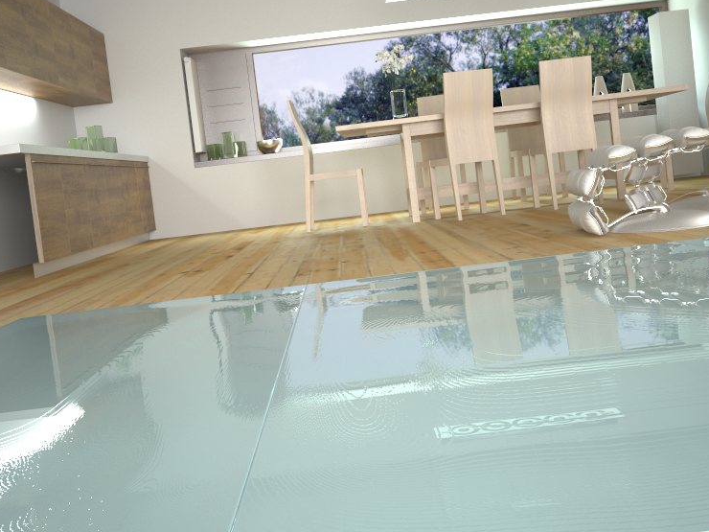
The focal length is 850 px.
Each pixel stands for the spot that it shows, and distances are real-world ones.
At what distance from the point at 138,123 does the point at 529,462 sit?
296 inches

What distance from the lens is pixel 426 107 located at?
24.7 ft

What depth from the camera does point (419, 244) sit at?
14.4 ft

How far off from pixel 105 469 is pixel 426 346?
0.82 metres

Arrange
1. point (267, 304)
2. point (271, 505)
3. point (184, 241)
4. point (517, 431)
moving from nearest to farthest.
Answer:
point (271, 505), point (517, 431), point (267, 304), point (184, 241)

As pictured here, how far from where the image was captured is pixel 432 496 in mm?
1053

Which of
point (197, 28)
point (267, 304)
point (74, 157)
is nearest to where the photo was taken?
point (267, 304)

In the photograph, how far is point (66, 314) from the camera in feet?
10.5

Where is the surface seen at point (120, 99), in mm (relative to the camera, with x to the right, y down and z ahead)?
(-2247, -1599, 8065)

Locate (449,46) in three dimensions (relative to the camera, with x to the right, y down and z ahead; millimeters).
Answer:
(965, -2220, 8481)

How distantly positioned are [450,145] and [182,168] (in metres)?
3.27

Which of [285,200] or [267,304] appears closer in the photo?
[267,304]

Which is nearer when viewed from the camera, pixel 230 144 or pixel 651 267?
pixel 651 267

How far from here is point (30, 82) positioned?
621cm

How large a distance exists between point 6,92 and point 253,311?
461cm

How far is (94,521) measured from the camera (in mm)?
1100

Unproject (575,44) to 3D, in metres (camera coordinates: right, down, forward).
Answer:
(2.24, -2.24, 8.50)

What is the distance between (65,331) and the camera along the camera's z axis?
2792 mm

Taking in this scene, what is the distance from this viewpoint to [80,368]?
2126 mm

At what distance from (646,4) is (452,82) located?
380 cm

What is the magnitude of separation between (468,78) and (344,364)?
4277 millimetres

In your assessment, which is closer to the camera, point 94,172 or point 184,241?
point 94,172

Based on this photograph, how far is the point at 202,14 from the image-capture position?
7991 mm
